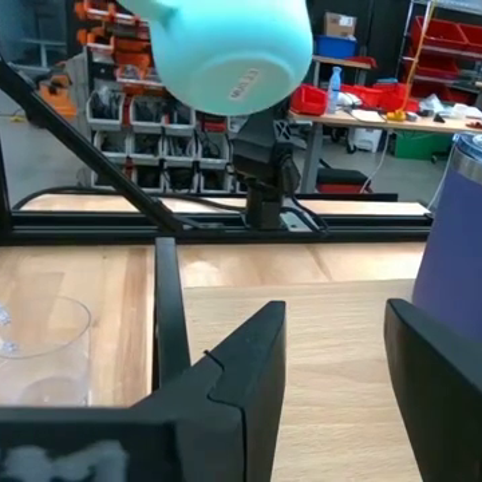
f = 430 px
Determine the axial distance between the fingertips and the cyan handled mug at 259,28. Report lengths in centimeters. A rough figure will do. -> 14cm
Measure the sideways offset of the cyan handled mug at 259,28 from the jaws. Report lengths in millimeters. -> 27mm to the left
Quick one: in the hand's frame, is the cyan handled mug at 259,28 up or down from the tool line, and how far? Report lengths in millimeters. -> 80mm up
